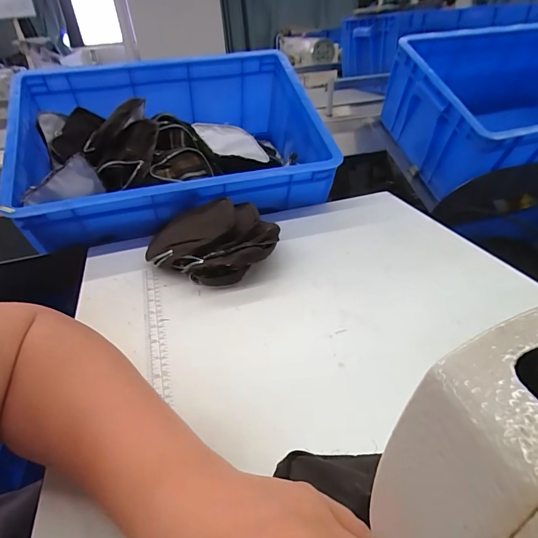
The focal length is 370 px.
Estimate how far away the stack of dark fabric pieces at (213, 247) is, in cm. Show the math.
Opposite edges: (150, 241), (278, 241)
Actual size ≈ 17.9 cm
Size in the image = 278 - 150 = 128 px
Distance = focal length · actual size / size in the image = 370 · 17.9 / 128 = 51.7 cm
